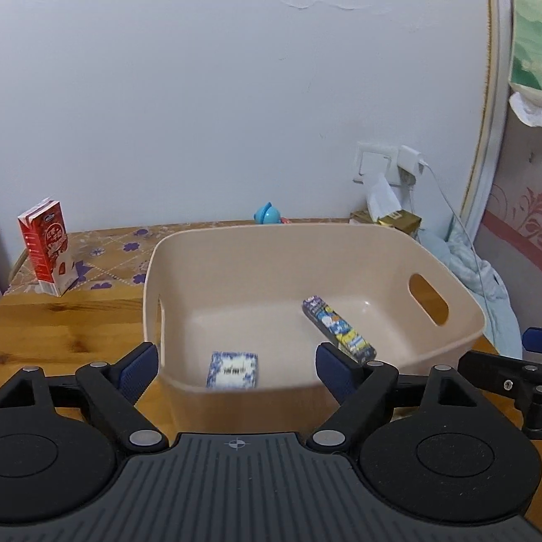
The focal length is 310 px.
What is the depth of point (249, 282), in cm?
36.8
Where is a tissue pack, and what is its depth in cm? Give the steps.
Location: (233, 370)
Edge pixels: (208, 370), (258, 371)
Size in pixels = sqrt((258 - 208)^2 + (371 - 370)^2) = 50 px
Real size ≈ 4.7 cm
Depth = focal length * real size / size in pixels = 310 * 4.7 / 50 = 29.1 cm
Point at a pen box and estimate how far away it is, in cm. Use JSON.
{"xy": [339, 329], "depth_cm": 33.4}
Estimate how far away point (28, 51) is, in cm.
35.2
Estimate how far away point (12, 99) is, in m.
0.395
